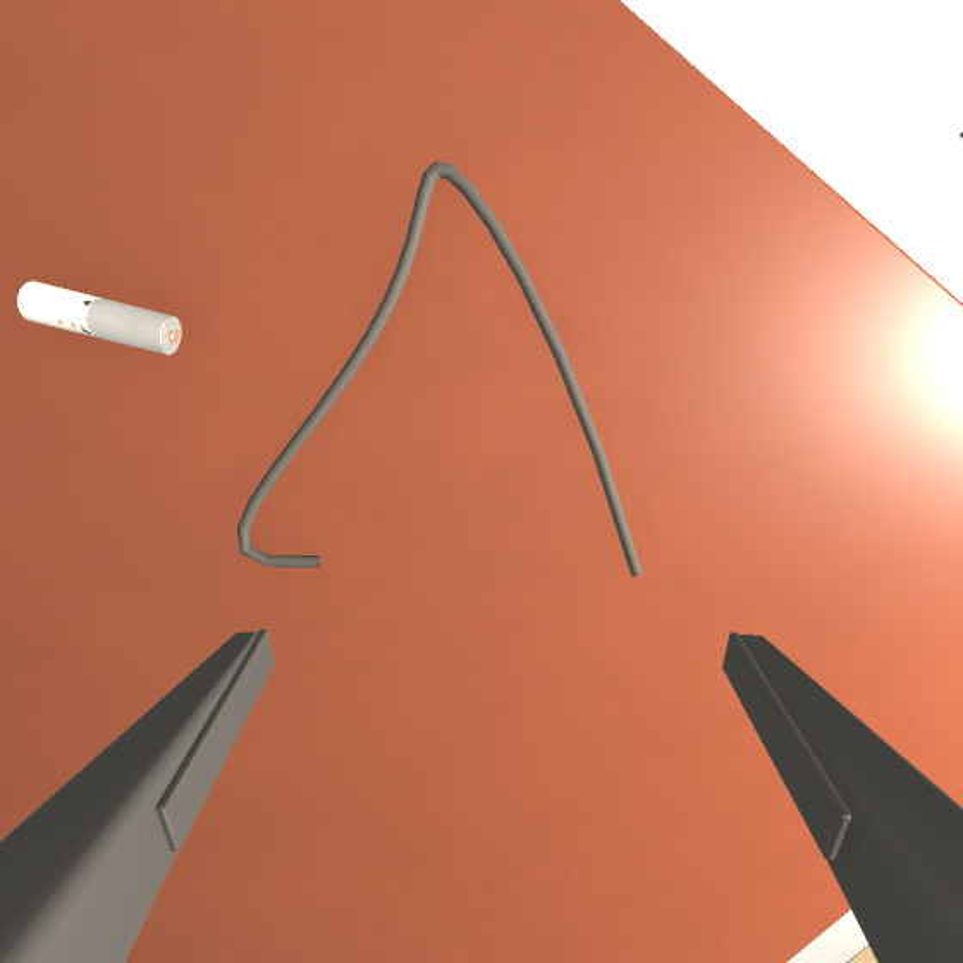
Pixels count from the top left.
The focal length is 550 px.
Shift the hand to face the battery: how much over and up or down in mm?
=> left 140, up 59
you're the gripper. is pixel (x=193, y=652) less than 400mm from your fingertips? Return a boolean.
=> true
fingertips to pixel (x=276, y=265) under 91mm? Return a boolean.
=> false
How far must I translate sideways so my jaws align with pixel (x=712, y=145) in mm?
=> right 75
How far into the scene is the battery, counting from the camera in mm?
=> 193
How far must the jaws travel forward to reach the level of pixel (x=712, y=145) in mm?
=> 125
